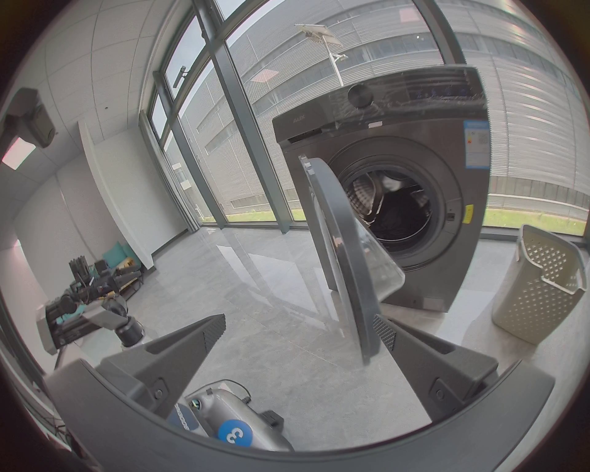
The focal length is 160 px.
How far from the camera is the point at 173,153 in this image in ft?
7.432

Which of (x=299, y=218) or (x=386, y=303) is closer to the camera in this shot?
(x=386, y=303)

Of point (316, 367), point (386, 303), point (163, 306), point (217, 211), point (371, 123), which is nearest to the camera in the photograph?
point (371, 123)

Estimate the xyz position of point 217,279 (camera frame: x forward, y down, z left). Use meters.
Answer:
(1.294, 0.384, 0.691)

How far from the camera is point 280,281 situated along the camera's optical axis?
1036mm

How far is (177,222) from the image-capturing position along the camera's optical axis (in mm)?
3035

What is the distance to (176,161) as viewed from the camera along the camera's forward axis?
236.3 centimetres

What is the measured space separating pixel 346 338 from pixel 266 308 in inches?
18.72

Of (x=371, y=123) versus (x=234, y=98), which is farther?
(x=234, y=98)

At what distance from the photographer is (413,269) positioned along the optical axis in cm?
46.8

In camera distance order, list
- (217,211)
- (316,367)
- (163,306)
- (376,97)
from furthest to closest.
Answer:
(217,211)
(163,306)
(316,367)
(376,97)

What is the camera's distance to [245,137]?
1.153 metres

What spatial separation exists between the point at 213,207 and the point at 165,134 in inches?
67.31

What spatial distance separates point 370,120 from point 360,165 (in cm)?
12.0

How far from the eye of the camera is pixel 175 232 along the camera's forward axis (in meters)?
3.026

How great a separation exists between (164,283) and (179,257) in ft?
2.185

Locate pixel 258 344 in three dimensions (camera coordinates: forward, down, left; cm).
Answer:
(68.5, 53.3, 18.3)

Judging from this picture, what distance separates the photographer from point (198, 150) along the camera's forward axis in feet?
6.061

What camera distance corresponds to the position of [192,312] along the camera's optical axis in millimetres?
1016

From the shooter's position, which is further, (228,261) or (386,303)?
(228,261)

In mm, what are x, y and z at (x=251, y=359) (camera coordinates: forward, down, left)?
(617, 582, 208)

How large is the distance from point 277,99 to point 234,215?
1.692 meters

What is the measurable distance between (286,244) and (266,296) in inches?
22.07
